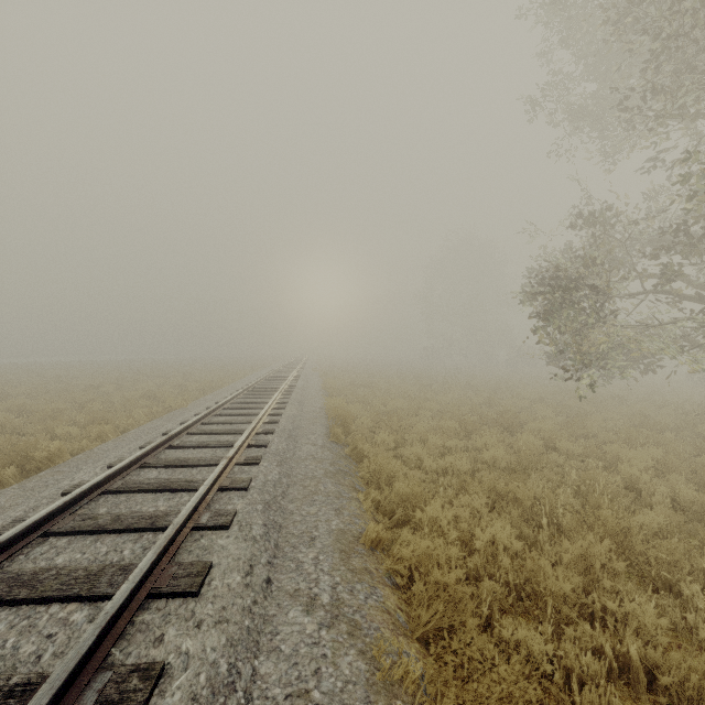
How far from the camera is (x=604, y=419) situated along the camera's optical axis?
12852 mm

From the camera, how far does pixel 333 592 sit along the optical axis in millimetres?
3301

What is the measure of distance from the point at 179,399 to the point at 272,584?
11891 millimetres

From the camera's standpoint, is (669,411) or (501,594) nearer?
(501,594)

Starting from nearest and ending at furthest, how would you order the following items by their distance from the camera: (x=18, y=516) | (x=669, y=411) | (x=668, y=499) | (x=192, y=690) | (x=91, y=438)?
1. (x=192, y=690)
2. (x=18, y=516)
3. (x=668, y=499)
4. (x=91, y=438)
5. (x=669, y=411)

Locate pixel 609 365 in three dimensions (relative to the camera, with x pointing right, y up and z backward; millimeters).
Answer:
(8203, -404, -11242)

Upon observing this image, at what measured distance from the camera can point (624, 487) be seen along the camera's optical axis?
6.81m

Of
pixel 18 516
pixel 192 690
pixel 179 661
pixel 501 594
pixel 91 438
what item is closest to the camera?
pixel 192 690

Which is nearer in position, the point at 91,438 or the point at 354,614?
the point at 354,614

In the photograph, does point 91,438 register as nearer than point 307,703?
No

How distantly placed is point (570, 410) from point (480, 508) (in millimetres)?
11700

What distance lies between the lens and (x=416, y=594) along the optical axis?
132 inches

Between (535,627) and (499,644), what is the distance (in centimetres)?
41

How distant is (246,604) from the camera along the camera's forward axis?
3002mm

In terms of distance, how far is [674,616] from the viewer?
3.60 m

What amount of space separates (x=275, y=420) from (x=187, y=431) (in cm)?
226

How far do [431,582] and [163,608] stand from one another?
2478 millimetres

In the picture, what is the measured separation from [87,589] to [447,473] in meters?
6.18

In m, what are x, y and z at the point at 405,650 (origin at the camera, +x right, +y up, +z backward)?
(0.44, -2.43, -2.88)

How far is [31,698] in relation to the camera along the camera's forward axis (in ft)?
6.70

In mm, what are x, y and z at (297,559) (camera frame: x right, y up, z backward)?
(-584, -2211, -3773)

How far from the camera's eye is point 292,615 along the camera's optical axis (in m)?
2.99
